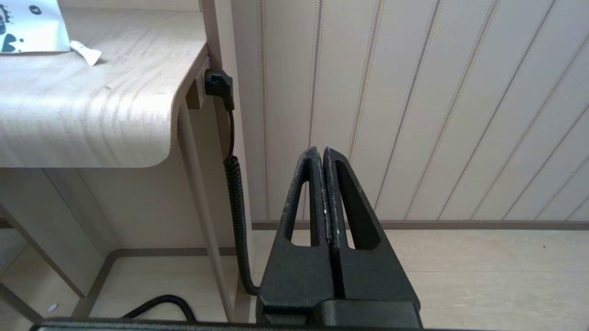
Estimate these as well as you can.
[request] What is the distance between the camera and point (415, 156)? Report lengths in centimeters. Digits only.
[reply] 92.0
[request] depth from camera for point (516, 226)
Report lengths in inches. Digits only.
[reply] 43.3
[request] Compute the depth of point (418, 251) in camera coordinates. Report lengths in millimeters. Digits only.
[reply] 1018
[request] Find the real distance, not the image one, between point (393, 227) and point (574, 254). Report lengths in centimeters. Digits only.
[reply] 61.5
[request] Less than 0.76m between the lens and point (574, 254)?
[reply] no
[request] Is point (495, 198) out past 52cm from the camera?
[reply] yes
